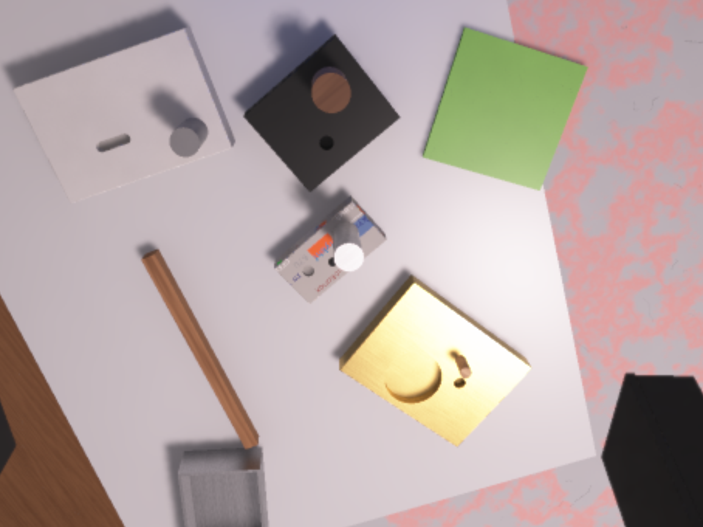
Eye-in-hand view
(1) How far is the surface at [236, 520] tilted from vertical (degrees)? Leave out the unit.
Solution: 90
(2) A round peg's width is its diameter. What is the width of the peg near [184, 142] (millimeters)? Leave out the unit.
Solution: 16
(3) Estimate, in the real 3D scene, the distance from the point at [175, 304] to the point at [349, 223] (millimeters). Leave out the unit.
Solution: 129
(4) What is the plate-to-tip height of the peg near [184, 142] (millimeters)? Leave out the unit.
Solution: 35
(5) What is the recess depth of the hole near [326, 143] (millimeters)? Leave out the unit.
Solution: 12
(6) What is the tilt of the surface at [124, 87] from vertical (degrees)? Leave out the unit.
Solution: 90
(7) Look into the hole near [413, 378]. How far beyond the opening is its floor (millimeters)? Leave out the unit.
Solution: 9
